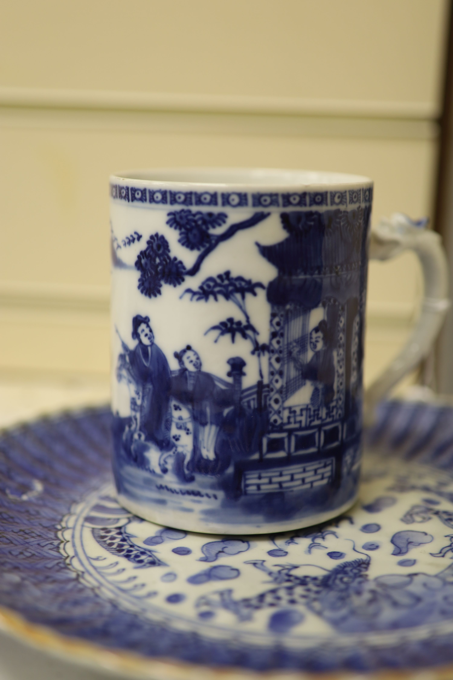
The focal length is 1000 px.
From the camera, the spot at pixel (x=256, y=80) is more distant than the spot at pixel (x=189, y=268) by eighteen centimetres.
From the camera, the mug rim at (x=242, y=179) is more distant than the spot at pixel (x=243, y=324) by eight centimetres.
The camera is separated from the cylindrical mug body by thirty-one centimetres.
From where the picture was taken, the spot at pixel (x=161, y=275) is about thirty-two centimetres away.
